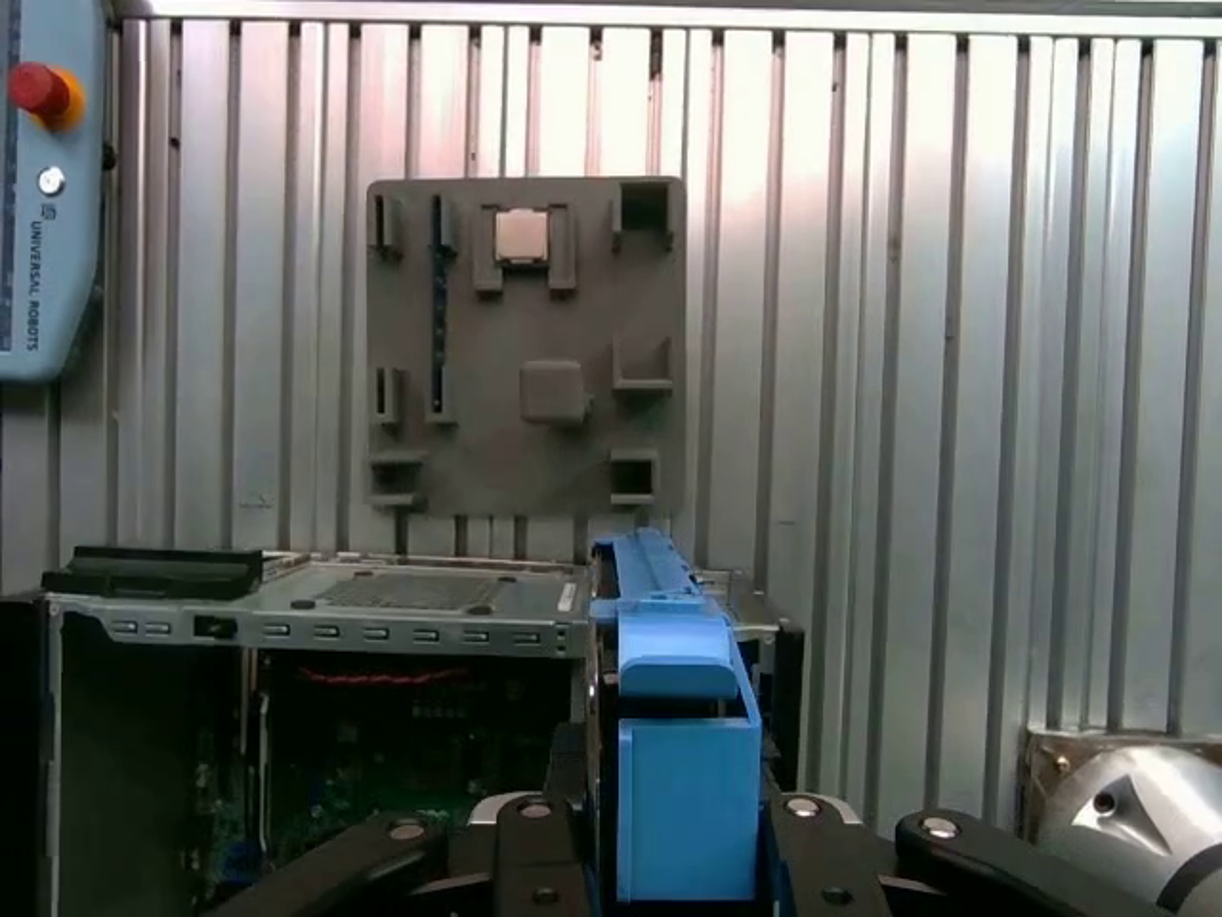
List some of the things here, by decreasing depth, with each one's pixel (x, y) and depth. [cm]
- green circuit board: [350, 742]; 49.0 cm
- black plastic part: [562, 243]; 48.6 cm
- black plastic part: [638, 207]; 47.4 cm
- black plastic part: [382, 224]; 47.3 cm
- black plastic part: [92, 570]; 36.1 cm
- black plastic part: [988, 864]; 10.0 cm
- black plastic part: [367, 858]; 9.8 cm
- black plastic part: [823, 866]; 9.6 cm

